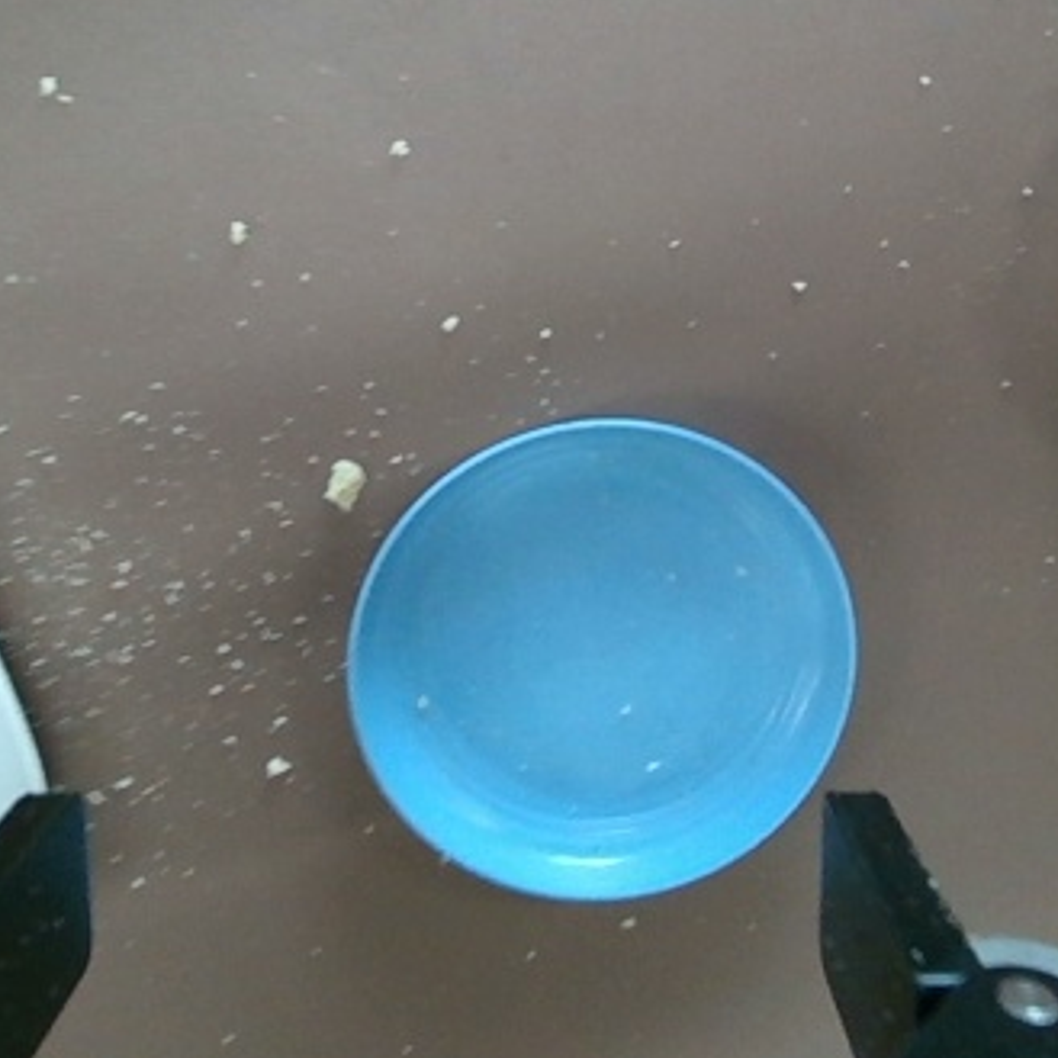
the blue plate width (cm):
19.7
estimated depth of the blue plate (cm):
50.1
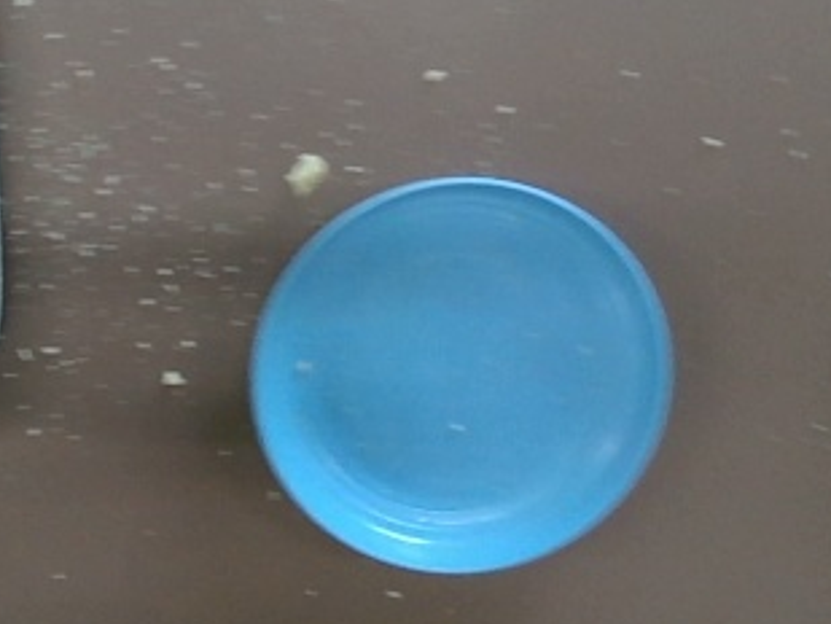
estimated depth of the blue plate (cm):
51.2
